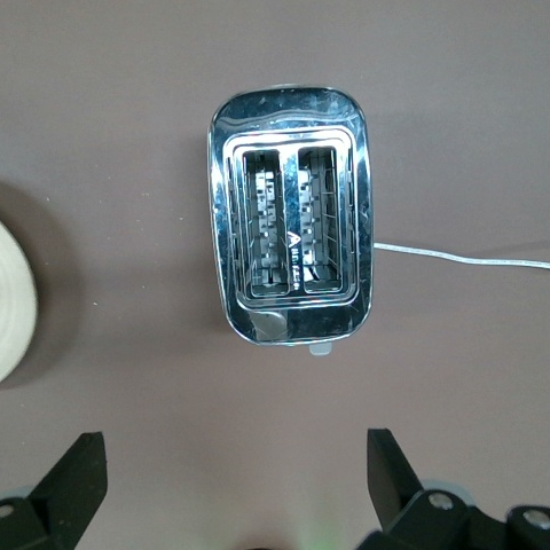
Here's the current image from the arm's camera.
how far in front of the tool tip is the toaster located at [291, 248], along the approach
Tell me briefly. Still 28cm.
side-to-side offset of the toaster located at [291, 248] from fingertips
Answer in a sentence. That's 4cm right.
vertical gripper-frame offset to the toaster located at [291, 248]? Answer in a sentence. Jog 6cm up.
